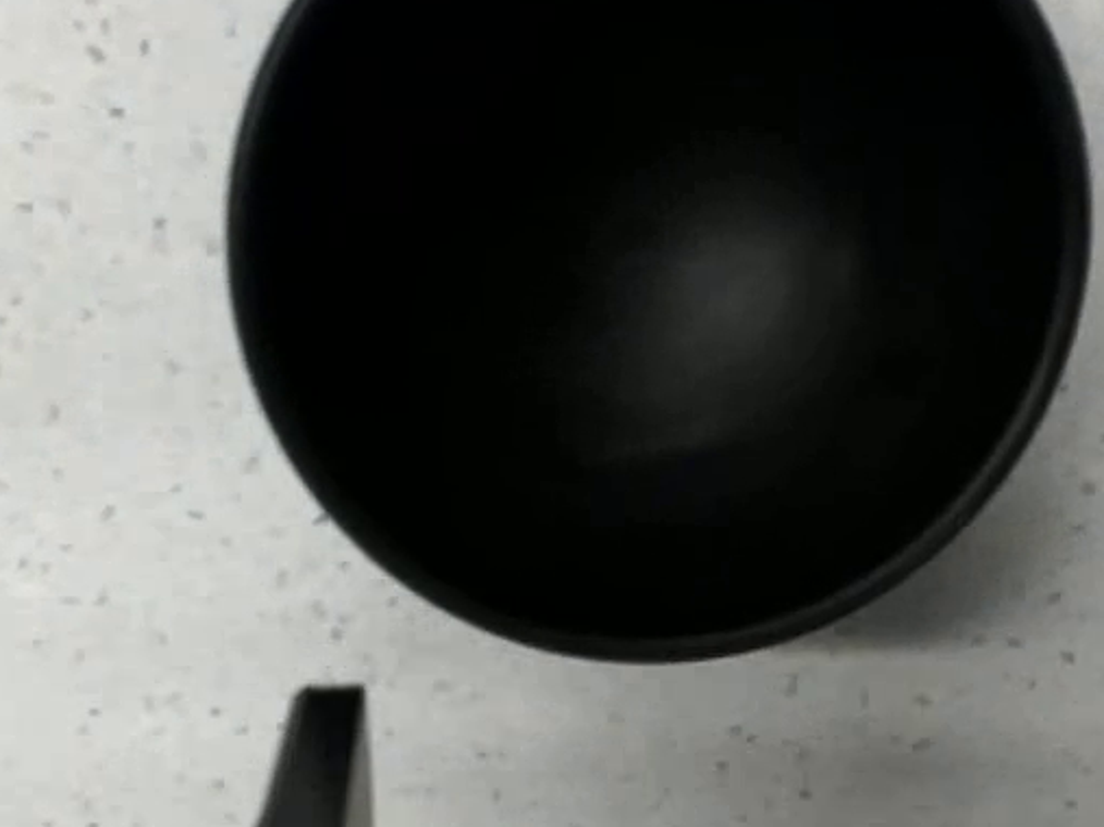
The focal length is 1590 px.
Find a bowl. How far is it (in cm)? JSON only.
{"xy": [654, 238], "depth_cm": 28.1}
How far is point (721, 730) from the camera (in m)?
0.31
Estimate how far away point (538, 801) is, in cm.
31.8
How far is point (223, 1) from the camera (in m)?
0.27
